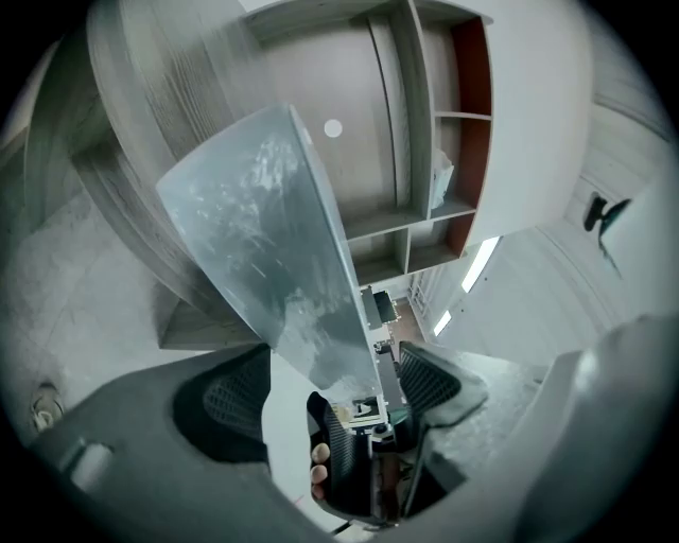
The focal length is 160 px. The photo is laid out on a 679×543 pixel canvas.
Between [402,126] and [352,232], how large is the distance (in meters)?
0.356

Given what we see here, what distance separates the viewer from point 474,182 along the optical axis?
40.7 cm

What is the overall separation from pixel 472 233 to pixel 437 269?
313.7 cm

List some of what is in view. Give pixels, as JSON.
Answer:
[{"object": "folder", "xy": [270, 245]}]

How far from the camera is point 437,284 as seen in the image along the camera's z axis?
3.731 metres

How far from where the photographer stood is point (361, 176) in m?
0.467

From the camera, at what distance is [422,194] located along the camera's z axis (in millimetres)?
434

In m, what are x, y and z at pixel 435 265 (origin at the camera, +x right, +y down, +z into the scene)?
(0.418, -0.007, 0.636)

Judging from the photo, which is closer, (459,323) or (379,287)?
(459,323)

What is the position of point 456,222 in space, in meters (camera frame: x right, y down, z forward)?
(0.495, -0.191, 0.574)

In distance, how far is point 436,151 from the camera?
369 mm

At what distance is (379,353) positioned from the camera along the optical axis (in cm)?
231.4

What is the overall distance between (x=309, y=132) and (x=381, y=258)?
0.569 m

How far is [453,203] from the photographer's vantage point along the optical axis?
1.605 ft

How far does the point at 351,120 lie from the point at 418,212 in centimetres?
35.3

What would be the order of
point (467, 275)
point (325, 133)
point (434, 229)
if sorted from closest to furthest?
point (325, 133) < point (434, 229) < point (467, 275)

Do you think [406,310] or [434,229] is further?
[406,310]

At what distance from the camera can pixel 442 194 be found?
0.435 meters
